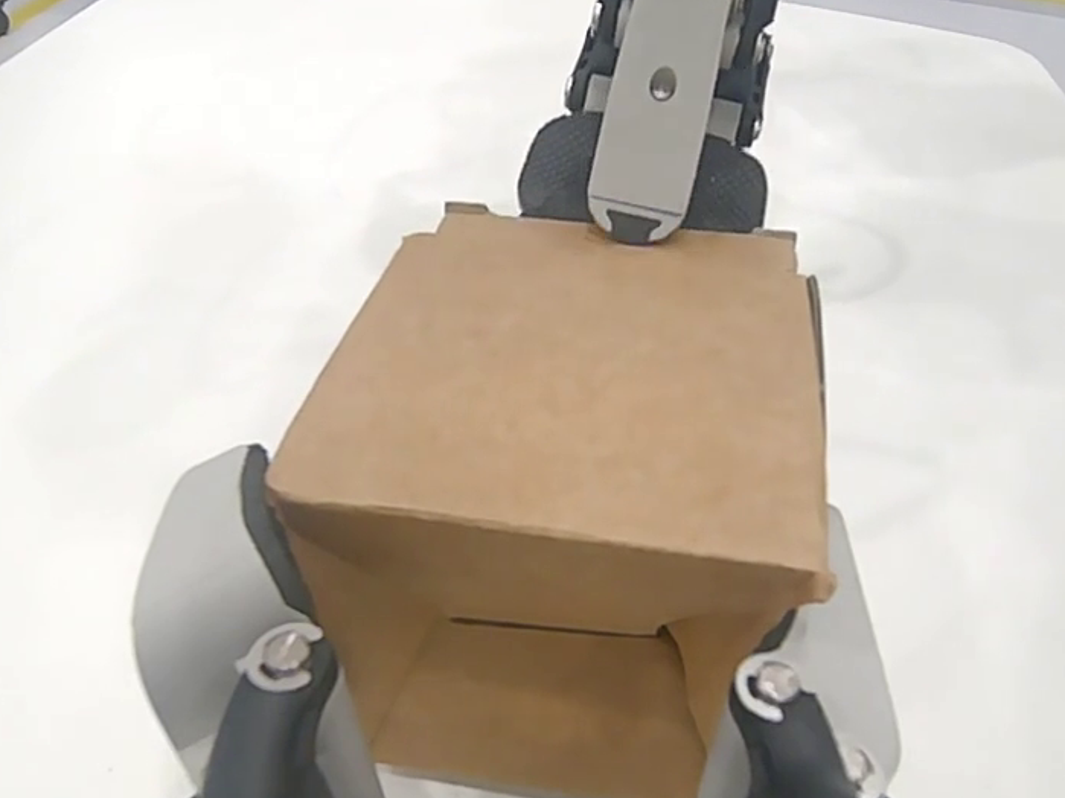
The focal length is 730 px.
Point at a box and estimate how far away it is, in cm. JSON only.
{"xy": [549, 475], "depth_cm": 9.8}
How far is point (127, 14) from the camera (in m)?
0.410
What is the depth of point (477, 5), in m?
0.444
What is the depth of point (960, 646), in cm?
18.9
